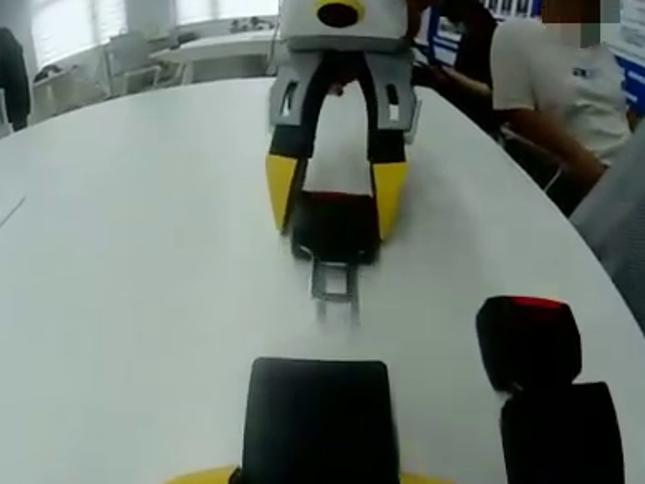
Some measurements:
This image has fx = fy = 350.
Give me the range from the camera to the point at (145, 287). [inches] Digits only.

7.5

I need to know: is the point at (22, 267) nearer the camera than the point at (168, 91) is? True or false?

True

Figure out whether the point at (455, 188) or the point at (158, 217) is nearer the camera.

point at (158, 217)

